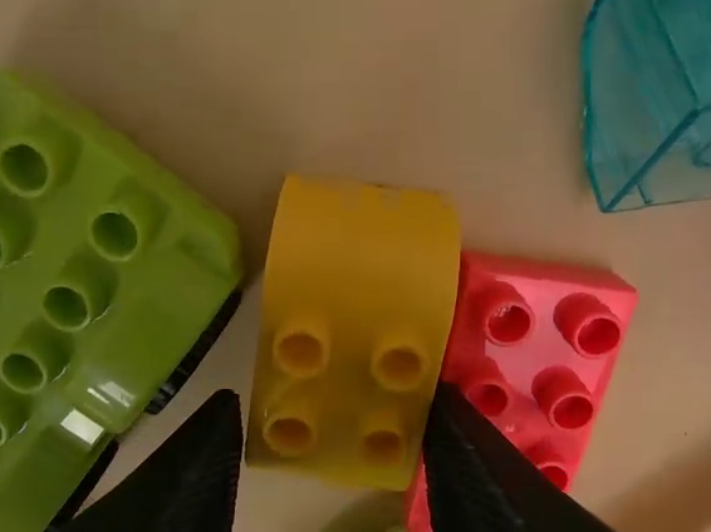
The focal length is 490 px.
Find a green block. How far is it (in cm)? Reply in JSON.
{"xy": [69, 295], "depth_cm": 8.1}
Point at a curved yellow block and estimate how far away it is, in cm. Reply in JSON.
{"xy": [358, 251], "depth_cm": 7.8}
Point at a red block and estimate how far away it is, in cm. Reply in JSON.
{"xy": [553, 363], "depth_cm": 9.4}
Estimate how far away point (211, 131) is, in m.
0.095
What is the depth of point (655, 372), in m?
0.103
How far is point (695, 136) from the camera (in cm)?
8.1
